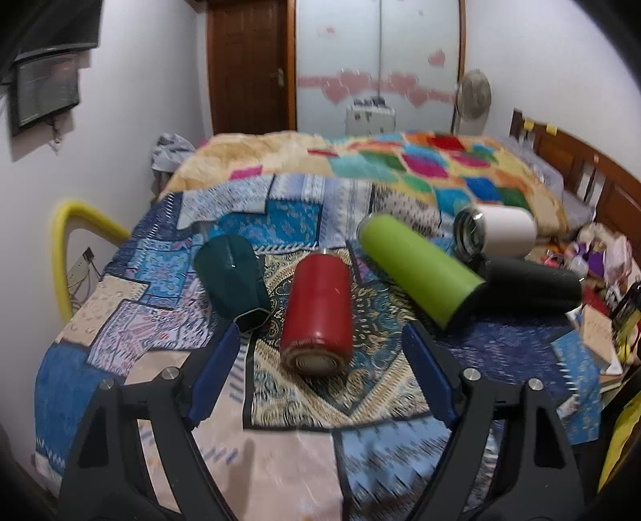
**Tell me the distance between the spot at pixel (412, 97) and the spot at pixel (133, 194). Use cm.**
228.3 cm

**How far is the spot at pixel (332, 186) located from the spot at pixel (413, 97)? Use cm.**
189.4 cm

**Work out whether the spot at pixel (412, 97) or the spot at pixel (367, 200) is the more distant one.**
The spot at pixel (412, 97)

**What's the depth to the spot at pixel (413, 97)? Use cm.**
171.8 cm

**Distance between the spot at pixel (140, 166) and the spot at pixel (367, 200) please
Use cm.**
152.7 cm

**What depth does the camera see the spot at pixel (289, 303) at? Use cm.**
21.3 cm

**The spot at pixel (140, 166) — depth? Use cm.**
120.6 cm

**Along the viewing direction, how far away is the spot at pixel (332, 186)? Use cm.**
53.2 cm

